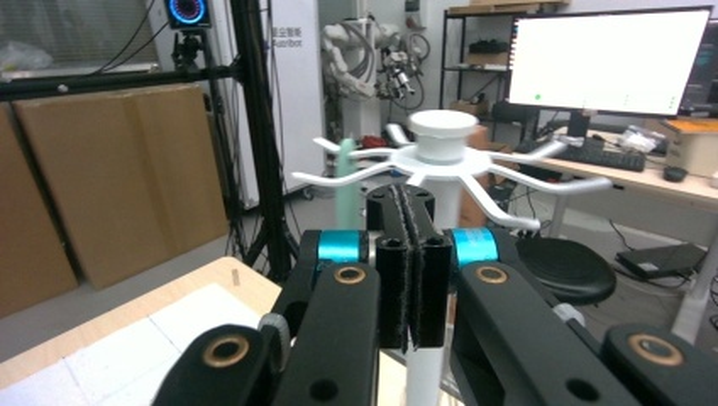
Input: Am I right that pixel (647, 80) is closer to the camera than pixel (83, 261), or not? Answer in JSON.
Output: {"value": true}
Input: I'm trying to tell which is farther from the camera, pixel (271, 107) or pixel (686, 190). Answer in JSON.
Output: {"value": "pixel (271, 107)"}
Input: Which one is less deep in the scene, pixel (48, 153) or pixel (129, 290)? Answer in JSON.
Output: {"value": "pixel (48, 153)"}
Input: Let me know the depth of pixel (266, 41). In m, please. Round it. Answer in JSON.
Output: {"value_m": 1.4}
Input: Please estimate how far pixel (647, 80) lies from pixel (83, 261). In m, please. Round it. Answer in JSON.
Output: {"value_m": 2.5}
